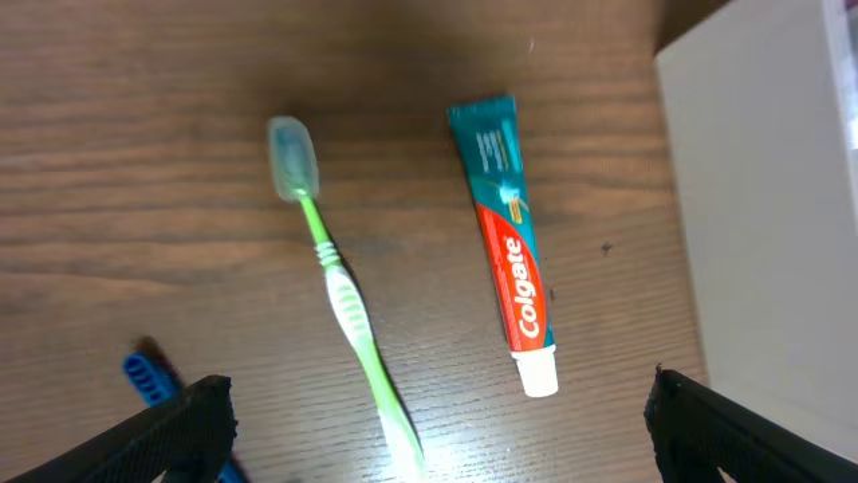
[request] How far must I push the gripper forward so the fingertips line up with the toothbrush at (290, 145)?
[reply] roughly 11.6 centimeters
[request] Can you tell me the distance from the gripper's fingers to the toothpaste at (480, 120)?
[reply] roughly 15.1 centimeters
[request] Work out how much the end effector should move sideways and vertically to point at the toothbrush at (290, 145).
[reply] left: 6.1 centimeters, then up: 2.7 centimeters
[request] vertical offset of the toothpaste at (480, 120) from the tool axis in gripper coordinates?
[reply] up: 3.2 centimeters
